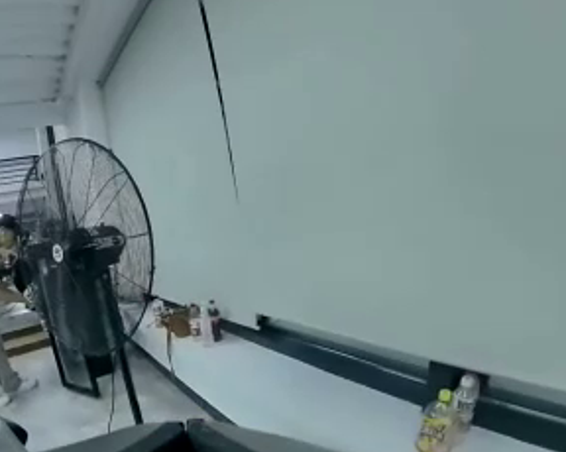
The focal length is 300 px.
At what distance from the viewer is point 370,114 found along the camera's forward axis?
903 millimetres

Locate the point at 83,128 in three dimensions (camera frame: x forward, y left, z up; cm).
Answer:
(246.6, 186.3, 104.5)

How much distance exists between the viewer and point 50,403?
4.468ft

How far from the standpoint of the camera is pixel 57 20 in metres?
1.808

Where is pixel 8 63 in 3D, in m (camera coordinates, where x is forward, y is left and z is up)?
(1.924, 2.385, 1.709)

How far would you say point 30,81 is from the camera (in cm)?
233.5

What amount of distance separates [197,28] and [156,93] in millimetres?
560

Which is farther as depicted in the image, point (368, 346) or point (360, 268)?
point (368, 346)

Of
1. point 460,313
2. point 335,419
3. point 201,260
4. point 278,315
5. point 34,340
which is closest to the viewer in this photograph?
point 460,313

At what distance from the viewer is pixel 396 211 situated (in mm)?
890

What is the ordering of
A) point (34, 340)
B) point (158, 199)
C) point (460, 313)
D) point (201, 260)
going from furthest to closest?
point (34, 340), point (158, 199), point (201, 260), point (460, 313)

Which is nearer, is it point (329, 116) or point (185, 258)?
point (329, 116)

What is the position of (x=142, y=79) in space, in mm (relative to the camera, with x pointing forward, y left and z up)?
(1863, 903, 1063)

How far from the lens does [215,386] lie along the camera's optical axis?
1.335 metres

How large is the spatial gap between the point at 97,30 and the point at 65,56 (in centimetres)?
80.9

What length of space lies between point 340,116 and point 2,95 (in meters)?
3.594

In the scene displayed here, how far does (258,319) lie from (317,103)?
3.334 ft

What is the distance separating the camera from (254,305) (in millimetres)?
1366

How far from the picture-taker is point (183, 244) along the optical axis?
1.767 metres

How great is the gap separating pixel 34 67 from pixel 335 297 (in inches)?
132.43

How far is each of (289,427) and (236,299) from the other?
67.8cm

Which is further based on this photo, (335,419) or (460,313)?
(335,419)

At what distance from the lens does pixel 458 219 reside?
776mm
